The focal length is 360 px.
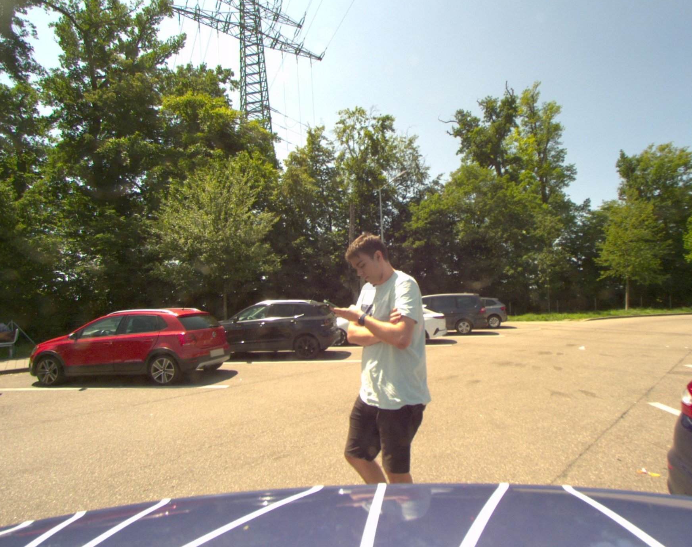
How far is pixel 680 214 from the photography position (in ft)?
112

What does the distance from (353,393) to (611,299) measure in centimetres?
3938

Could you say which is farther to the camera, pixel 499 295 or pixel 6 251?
pixel 499 295

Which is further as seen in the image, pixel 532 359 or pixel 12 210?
pixel 12 210

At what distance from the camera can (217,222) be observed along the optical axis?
17503 millimetres

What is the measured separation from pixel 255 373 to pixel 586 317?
2062 centimetres

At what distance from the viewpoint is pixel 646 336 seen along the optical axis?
39.8ft

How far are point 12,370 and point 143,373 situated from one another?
5453 mm

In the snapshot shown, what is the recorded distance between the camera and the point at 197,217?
57.0 feet

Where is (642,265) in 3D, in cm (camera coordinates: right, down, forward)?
(2253, -62, 2515)

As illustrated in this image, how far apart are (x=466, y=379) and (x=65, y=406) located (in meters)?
7.24

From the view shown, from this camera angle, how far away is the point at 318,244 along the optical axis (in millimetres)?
24289

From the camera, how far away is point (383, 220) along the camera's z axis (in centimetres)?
3070

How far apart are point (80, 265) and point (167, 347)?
19.9 metres

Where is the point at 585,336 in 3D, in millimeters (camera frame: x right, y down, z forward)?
(9351, 2422, 12903)

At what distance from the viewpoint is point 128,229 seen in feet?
75.7

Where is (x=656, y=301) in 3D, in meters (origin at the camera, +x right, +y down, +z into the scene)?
(32.78, 2.88, 34.55)

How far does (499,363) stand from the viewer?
8.32m

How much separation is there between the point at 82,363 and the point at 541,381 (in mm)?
8881

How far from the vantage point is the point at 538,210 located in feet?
94.0

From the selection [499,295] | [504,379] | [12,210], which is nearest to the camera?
[504,379]

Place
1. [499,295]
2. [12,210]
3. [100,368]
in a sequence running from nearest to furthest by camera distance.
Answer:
1. [100,368]
2. [12,210]
3. [499,295]

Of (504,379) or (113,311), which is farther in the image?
(113,311)
